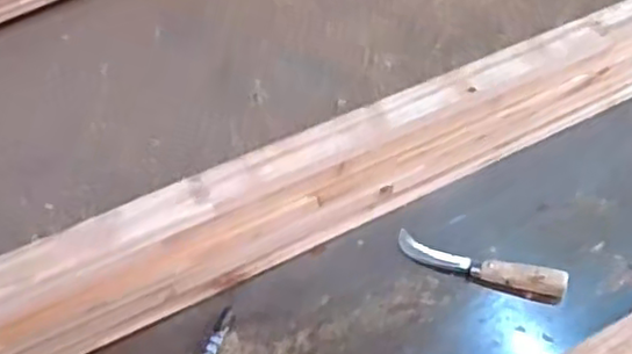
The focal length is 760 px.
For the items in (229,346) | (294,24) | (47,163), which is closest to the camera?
(229,346)

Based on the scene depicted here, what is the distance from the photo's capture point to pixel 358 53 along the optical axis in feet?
6.96

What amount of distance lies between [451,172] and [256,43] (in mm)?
1413

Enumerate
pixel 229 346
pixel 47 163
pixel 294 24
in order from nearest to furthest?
pixel 229 346
pixel 47 163
pixel 294 24

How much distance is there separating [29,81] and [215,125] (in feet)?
1.78

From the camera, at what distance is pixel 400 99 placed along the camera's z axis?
30.95 inches

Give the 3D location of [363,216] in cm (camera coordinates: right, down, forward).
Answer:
(5.1, 4.2, 82.4)

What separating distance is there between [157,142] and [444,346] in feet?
4.49

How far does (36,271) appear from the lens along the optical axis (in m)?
0.70

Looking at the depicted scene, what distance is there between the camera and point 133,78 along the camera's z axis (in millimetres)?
2145

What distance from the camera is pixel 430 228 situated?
0.81 meters

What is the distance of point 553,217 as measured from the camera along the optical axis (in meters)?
0.81

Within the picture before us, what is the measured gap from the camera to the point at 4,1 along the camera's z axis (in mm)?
2279

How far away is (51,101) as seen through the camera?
2.09 metres

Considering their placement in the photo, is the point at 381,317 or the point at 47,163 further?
the point at 47,163

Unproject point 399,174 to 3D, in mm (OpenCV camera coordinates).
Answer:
(89, -3, 815)

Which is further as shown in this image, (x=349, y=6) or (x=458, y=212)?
(x=349, y=6)

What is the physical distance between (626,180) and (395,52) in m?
1.35

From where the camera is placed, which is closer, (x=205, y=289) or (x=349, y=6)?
(x=205, y=289)

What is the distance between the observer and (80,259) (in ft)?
2.33

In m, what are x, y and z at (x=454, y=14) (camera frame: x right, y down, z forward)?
(0.414, -0.485, 2.229)

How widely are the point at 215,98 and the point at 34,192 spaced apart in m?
0.50

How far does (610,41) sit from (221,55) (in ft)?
4.89
